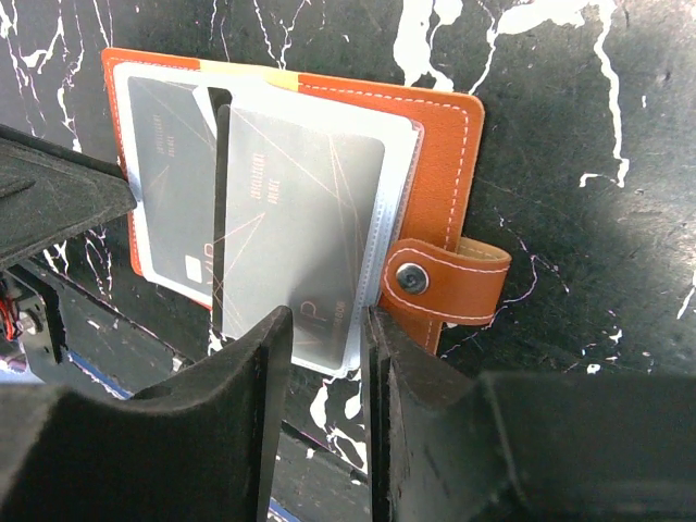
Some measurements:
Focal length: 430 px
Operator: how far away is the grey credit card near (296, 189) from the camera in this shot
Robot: 142 millimeters.
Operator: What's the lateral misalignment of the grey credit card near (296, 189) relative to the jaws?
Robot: Left: 9 millimeters.
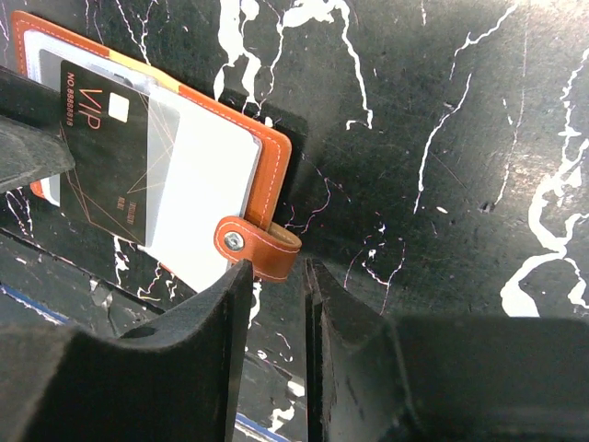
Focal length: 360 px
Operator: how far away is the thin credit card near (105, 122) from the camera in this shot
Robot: 164 millimeters.
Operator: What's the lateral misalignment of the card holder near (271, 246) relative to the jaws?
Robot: Left: 2 millimeters.
